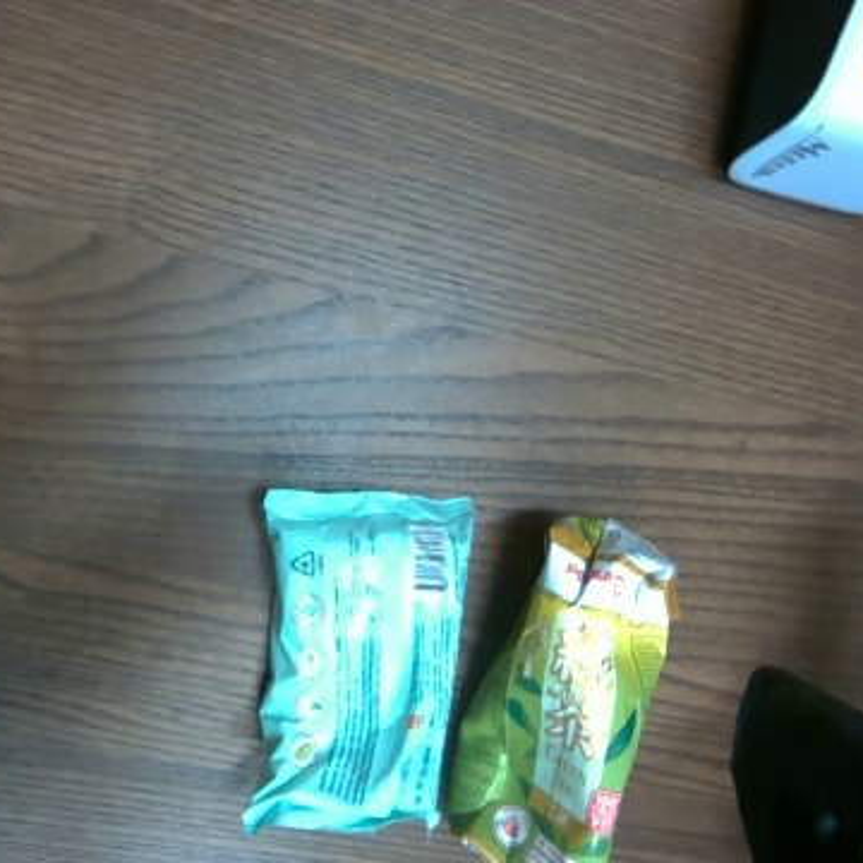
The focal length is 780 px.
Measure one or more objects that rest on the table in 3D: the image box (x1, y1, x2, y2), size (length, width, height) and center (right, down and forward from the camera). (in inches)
light blue plastic packet: [242, 489, 475, 834]; [4.8, 3.1, 1.4]; [-1.0, 3.4, 11.6] in

